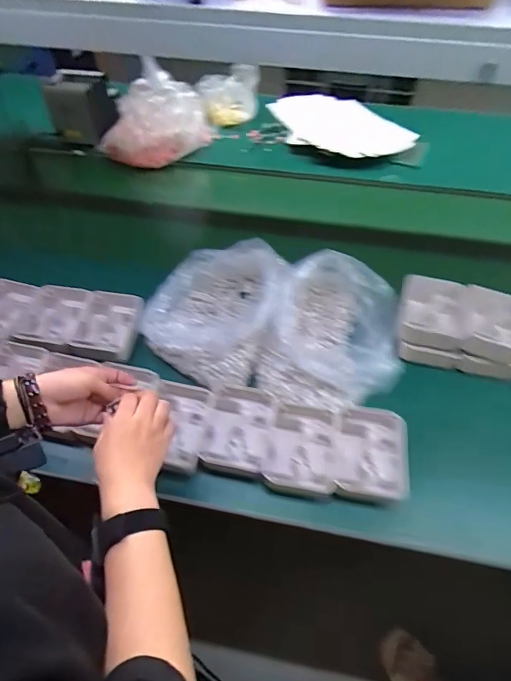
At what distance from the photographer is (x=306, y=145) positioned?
111.5cm

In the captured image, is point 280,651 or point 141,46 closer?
point 141,46

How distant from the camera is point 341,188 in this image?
108.9cm

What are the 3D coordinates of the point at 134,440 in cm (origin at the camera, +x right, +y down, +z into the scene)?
(-13.8, 11.4, 47.5)

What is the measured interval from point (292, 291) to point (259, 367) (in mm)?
140

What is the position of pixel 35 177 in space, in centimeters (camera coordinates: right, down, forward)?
(-58.4, -43.3, 110.5)

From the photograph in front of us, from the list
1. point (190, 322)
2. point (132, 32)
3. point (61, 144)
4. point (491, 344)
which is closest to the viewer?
point (132, 32)

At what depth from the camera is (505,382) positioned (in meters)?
0.703

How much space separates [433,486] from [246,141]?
101.6cm

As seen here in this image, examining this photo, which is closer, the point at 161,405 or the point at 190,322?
the point at 161,405

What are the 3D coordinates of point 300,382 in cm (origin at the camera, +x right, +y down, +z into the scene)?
(7.3, 6.9, 68.0)

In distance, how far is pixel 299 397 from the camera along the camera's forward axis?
0.679 meters

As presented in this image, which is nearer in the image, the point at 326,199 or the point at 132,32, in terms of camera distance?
the point at 132,32

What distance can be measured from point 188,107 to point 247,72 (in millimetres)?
252

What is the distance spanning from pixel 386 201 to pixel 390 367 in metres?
0.593

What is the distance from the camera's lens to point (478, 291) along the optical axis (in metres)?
0.716

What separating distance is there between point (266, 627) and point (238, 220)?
104.3 cm

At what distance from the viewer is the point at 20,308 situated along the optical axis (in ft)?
2.615

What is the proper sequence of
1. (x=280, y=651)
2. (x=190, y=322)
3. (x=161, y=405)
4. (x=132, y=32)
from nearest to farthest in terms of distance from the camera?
(x=161, y=405)
(x=132, y=32)
(x=190, y=322)
(x=280, y=651)

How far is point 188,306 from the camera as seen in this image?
0.773 m

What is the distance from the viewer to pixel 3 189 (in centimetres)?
109.2

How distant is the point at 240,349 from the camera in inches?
27.73

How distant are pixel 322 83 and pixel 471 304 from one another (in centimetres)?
92.8
